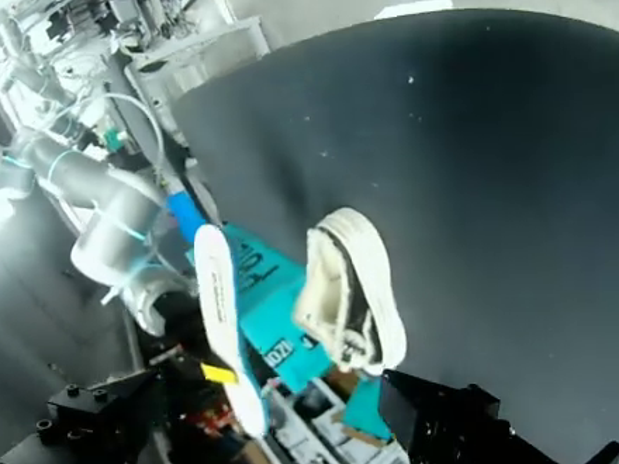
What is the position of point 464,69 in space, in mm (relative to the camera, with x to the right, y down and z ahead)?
(88, -92, 131)

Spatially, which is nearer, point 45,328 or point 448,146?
point 448,146

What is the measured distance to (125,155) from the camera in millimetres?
3946

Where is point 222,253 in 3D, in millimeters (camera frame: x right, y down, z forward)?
(-67, 16, 224)

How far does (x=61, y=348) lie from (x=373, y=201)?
4.04 metres

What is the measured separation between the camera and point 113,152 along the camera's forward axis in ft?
12.81

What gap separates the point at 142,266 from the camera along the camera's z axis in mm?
415

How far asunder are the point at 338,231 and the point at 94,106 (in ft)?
16.73

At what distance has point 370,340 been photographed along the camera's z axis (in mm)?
331

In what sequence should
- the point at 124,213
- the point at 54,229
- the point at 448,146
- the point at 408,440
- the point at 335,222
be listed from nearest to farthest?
the point at 408,440, the point at 448,146, the point at 335,222, the point at 124,213, the point at 54,229

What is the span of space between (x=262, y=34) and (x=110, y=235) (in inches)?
54.86

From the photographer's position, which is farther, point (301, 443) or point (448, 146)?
point (301, 443)

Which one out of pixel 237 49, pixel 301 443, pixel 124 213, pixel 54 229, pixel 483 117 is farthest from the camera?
pixel 54 229

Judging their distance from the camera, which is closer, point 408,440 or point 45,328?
point 408,440

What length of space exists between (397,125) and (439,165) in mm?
40

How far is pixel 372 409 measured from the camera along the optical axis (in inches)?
64.95

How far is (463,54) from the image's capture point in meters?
0.12

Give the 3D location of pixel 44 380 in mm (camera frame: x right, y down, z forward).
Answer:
(-2729, 1459, 1856)

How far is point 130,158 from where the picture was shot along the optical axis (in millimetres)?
3945

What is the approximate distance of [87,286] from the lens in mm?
3849

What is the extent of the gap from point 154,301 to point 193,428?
2848 millimetres

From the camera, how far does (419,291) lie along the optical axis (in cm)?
29.0

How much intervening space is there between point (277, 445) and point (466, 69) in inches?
103.06
